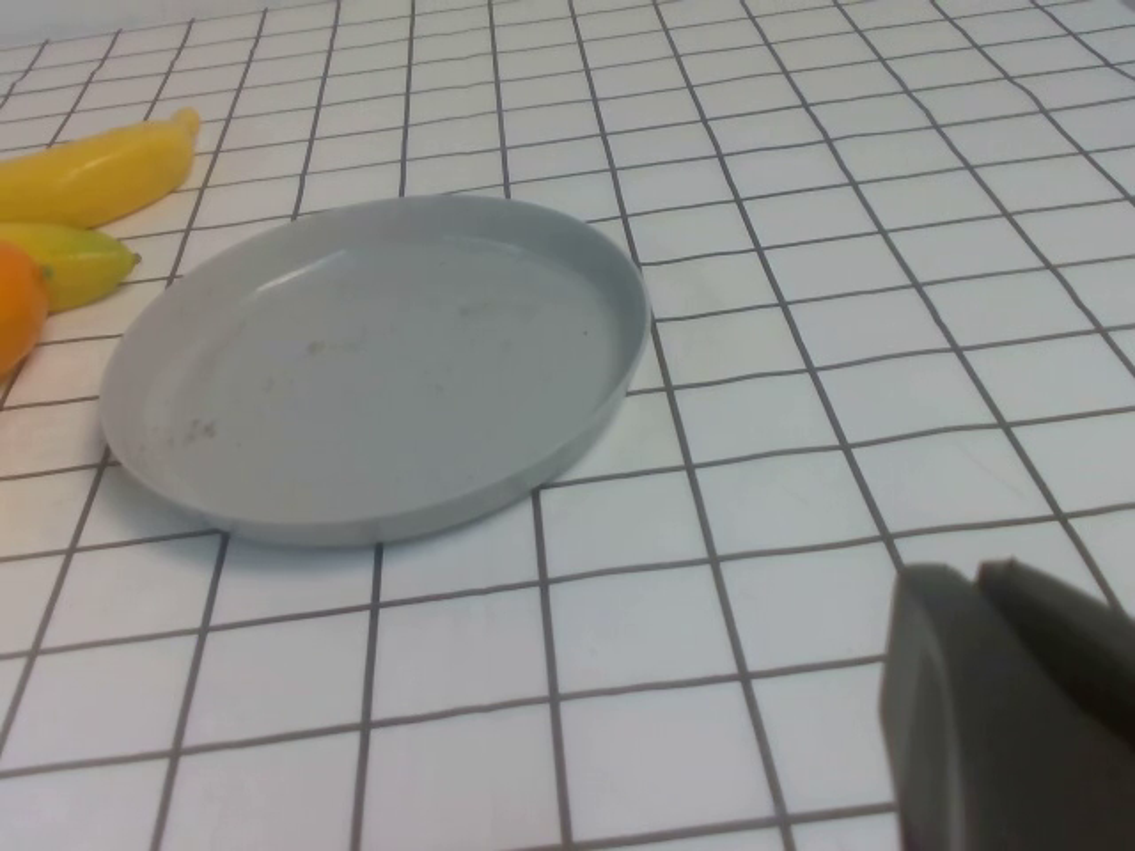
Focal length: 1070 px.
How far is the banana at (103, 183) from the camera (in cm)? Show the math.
Real size ≈ 3.7 cm
Edges: (90, 137), (114, 219)
Size in pixels = √((114 − 90)² + (219 − 137)²) = 85 px
Depth = focal length × real size / size in pixels = 1070 × 3.7 / 85 = 46.6 cm
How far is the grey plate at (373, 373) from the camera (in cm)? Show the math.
Real size ≈ 18.7 cm
Edges: (104, 423), (648, 321)
Size in pixels = √((648 − 104)² + (423 − 321)²) = 553 px
Depth = focal length × real size / size in pixels = 1070 × 18.7 / 553 = 36.2 cm
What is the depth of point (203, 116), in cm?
59.0
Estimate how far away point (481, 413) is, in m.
0.36
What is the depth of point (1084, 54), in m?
0.53
